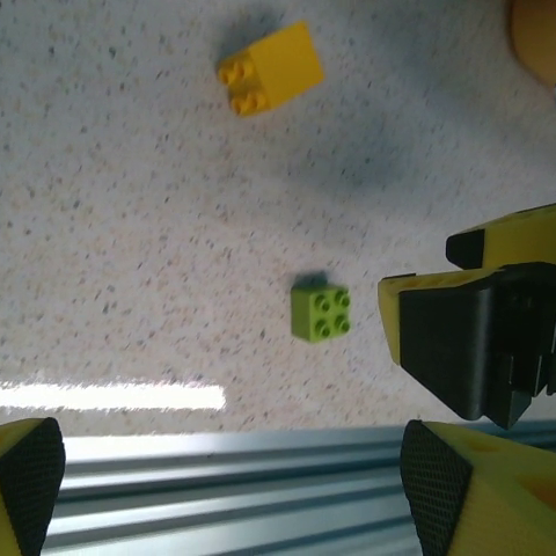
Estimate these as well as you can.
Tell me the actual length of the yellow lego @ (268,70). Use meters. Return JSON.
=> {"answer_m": 0.049}
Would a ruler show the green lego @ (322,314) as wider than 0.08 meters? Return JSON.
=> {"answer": false}
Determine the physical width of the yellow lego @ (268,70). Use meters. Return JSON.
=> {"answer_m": 0.032}
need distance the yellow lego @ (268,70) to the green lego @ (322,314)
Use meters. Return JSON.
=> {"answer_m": 0.142}
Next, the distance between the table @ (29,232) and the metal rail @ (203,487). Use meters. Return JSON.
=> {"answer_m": 0.185}
